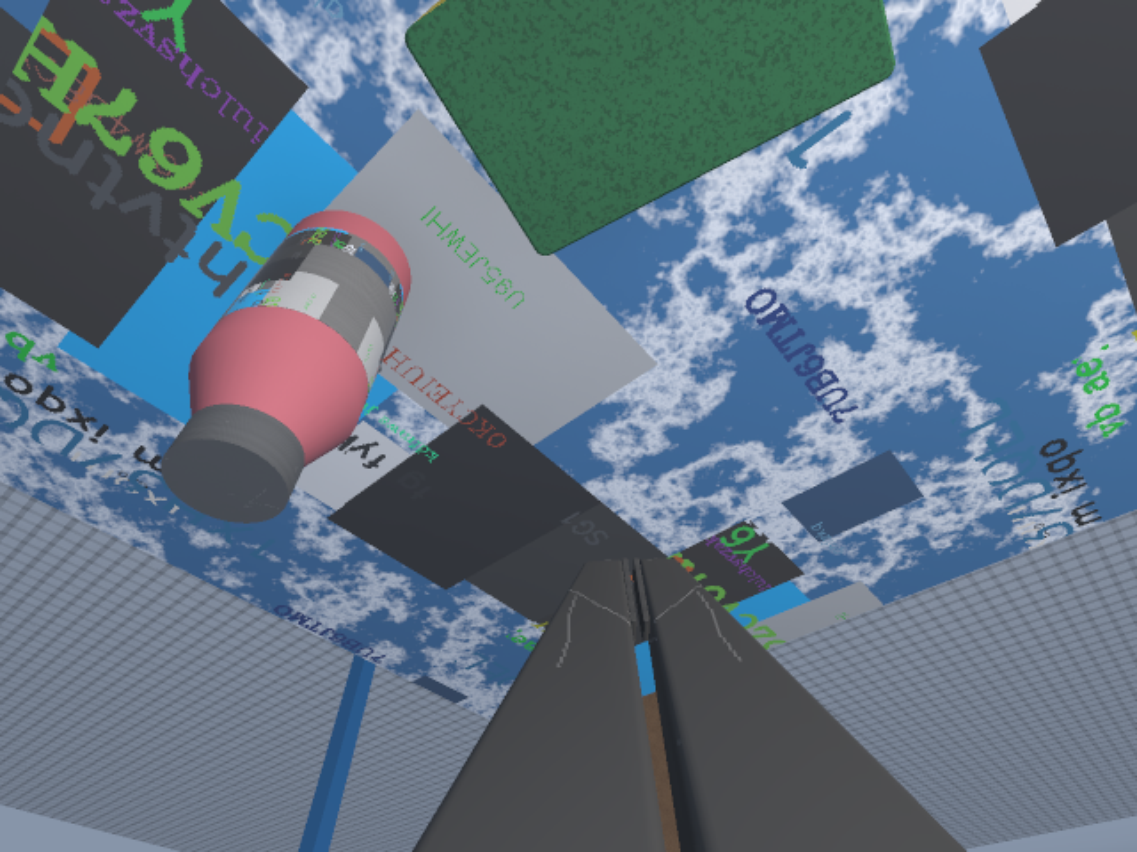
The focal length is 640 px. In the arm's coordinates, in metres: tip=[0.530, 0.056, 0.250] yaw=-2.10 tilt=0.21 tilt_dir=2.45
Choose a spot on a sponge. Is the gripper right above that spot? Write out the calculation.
Sponge: pixel (635, 91)
Spot straight below the gripper: (601, 206)
Offset right in the picture: about 0.006 m
Offset up in the picture: about 0.047 m
Picture right, in the arm's axes = (cos(yaw), sin(yaw)) = (cos(-2.10), sin(-2.10)) = (-0.505, -0.863)
Picture up, in the arm's axes = (-sin(yaw), cos(yaw)) = (0.863, -0.505)
Move = offset right * picture right + offset up * picture up = 0.006 * (-0.505, -0.863) + 0.047 * (0.863, -0.505) = (0.038, -0.029) m
New position = tip + move = (0.530, 0.056) + (0.038, -0.029) = (0.568, 0.027) m
Distance to move = sqrt(0.038^2 + (-0.029)^2) = 0.048 m
Lined up (within 0.02 m)? 0.048 >= 0.02, so no
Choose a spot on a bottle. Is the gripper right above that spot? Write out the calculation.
Bottle: pixel (288, 366)
Spot straight below the gripper: (601, 206)
Offset right in the picture: about -0.085 m
Offset up in the picture: about -0.007 m
Picture right, in the arm's axes = (cos(yaw), sin(yaw)) = (cos(-2.10), sin(-2.10)) = (-0.505, -0.863)
Picture up, in the arm's axes = (-sin(yaw), cos(yaw)) = (0.863, -0.505)
Move = offset right * picture right + offset up * picture up = -0.085 * (-0.505, -0.863) + (-0.007) * (0.863, -0.505) = (0.037, 0.077) m
New position = tip + move = (0.530, 0.056) + (0.037, 0.077) = (0.567, 0.133) m
Distance to move = sqrt(0.037^2 + 0.077^2) = 0.085 m
Lined up (within 0.02 m)? 0.085 >= 0.02, so no
